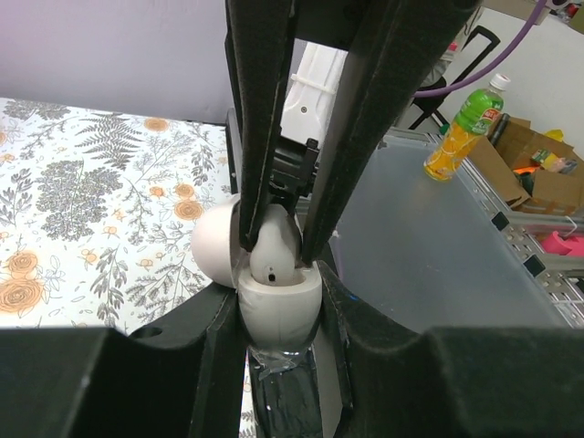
Give me the range from the camera to the point at (544, 195). [centimetres]

171.2 cm

At what distance from the camera does the point at (247, 88) appear, in centimetres?

8.3 cm

If you stretched a string from the point at (235, 190) straight to the point at (52, 375), how long would it be, in centimetres?

54.0 cm

Range to the point at (235, 190), in centimetres?

56.4 cm

I want the one farther from the camera, the point at (52, 375) or the point at (343, 54).

The point at (343, 54)

Please tell me the depth of the point at (298, 95) as seen from the camera. [centimetres]

40.1 cm

